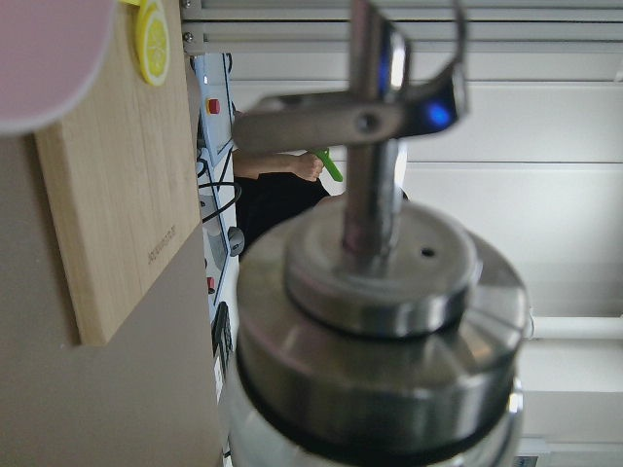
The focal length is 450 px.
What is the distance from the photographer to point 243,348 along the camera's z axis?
138mm

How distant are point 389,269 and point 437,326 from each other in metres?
0.02

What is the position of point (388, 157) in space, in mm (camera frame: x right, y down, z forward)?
(21, -21, 125)

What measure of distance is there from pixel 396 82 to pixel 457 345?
0.241ft

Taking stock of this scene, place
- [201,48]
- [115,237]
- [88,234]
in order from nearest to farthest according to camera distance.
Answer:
[88,234], [115,237], [201,48]

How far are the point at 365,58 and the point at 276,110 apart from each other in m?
0.03

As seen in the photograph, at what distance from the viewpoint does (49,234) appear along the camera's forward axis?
0.865 feet

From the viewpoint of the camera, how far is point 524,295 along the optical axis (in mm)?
143

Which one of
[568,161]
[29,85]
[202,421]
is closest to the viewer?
[29,85]

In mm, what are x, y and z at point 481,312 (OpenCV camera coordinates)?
(50, 24, 134)

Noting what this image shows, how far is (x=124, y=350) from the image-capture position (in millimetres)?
365

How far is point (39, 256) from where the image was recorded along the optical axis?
25.5cm

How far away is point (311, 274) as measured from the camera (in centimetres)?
13.2

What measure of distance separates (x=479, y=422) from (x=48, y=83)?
0.13 m

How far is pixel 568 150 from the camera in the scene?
228.5cm

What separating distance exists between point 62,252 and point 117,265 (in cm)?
4.6

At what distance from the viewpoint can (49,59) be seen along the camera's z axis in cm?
7.0

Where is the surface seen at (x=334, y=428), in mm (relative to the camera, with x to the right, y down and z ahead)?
(6, 53, 122)

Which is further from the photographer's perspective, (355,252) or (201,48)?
(201,48)

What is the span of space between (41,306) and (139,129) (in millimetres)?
154

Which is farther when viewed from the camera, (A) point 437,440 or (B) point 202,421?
(B) point 202,421

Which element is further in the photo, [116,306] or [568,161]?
[568,161]

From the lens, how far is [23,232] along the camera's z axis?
0.792ft
